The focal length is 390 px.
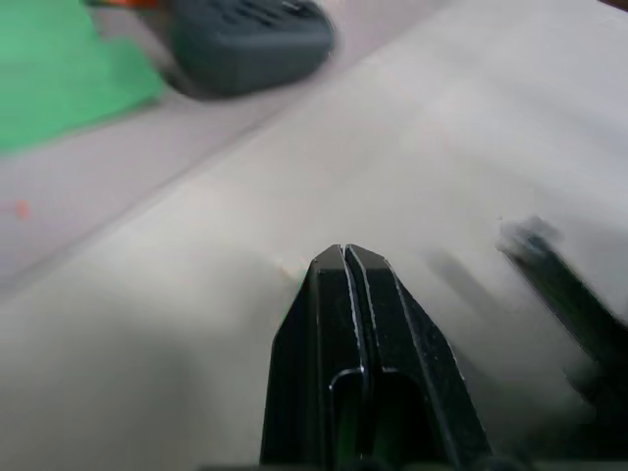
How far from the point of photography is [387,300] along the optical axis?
69mm

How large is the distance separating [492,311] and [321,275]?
6.6 centimetres

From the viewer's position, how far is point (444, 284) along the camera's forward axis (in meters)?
0.12

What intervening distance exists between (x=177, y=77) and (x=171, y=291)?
10.8 centimetres

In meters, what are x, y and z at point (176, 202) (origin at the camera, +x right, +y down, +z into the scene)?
(-0.048, -0.011, 0.134)

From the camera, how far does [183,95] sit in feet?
0.53

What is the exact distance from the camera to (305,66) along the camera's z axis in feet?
0.57

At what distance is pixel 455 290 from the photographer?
0.12m

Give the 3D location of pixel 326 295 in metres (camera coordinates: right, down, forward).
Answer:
(0.002, 0.011, 0.069)

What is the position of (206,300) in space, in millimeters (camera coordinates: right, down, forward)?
(-29, 18, 103)

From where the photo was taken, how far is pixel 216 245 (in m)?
0.12

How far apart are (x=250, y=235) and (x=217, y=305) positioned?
0.084 feet

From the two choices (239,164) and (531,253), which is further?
(239,164)

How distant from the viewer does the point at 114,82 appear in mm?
155

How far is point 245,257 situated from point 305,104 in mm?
94

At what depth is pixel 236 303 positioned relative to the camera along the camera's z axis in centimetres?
10.4

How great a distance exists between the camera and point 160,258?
0.11 m

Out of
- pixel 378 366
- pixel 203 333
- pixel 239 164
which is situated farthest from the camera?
pixel 239 164

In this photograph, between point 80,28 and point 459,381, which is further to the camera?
point 80,28

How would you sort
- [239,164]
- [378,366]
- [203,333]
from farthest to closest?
[239,164] → [203,333] → [378,366]

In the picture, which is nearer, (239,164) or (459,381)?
(459,381)

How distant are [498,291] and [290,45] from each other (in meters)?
0.12
